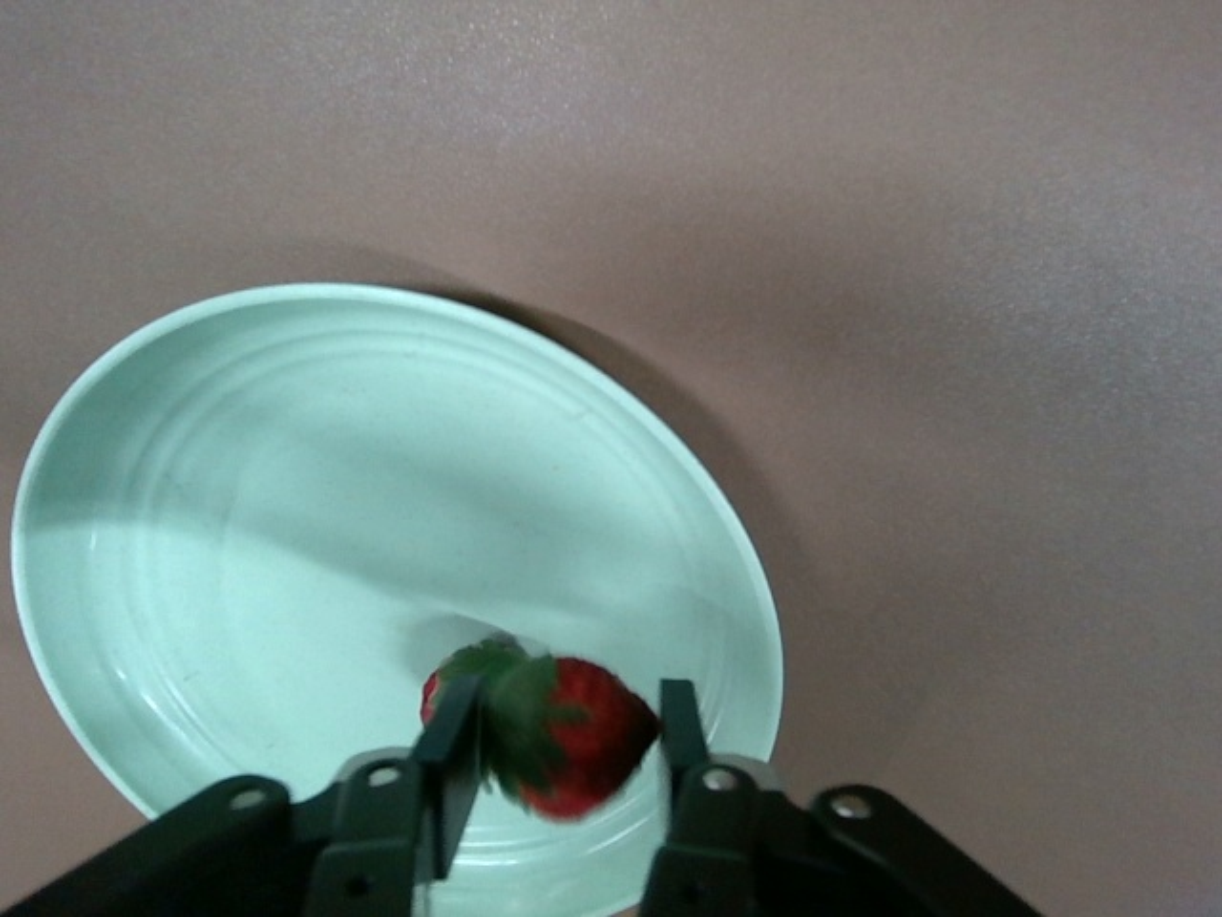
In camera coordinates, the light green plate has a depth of 0.204 metres.
